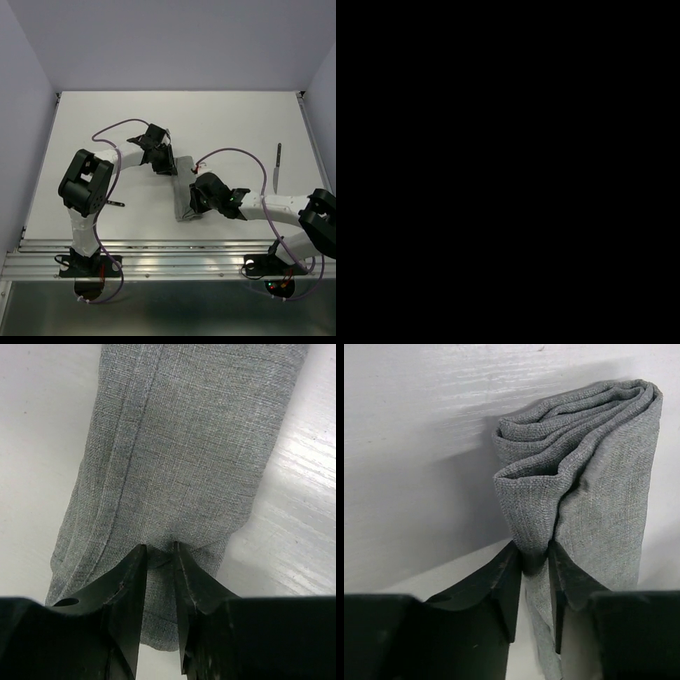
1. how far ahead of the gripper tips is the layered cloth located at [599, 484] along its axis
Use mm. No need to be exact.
20 millimetres
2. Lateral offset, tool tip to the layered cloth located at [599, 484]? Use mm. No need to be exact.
Right: 34 millimetres
